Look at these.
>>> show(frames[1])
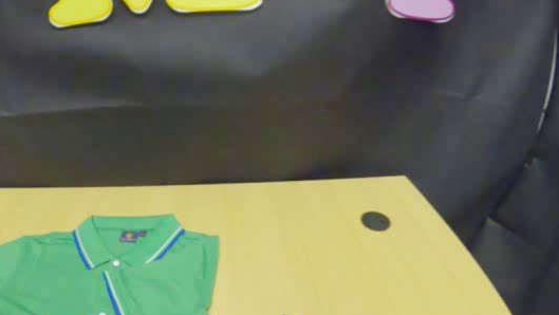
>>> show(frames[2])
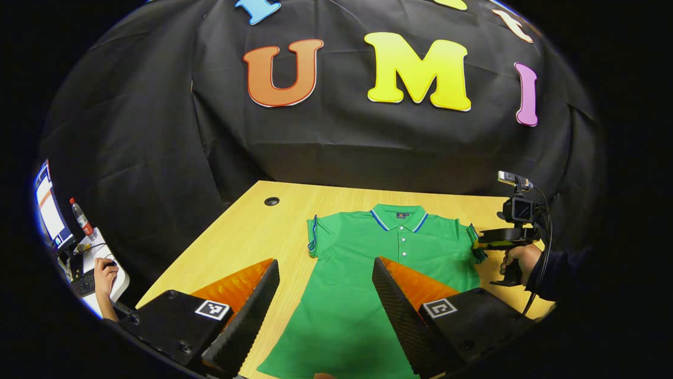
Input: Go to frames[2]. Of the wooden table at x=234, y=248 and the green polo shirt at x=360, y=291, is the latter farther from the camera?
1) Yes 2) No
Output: 2
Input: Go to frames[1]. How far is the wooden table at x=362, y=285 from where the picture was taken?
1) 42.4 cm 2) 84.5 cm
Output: 1
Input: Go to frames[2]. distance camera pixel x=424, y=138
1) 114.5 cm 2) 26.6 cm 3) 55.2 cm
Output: 3
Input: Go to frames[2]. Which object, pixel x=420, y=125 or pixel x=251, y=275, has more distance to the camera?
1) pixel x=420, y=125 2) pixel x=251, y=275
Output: 1
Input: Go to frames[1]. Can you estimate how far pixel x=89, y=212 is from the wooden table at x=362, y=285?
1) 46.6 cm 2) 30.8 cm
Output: 1
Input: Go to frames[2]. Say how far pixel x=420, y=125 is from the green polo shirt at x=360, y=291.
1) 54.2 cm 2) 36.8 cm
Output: 1
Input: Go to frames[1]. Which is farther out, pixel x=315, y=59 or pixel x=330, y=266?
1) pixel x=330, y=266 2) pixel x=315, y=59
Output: 2
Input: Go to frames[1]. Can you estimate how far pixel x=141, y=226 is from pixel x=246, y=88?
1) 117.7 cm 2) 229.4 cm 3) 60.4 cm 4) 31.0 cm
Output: 4
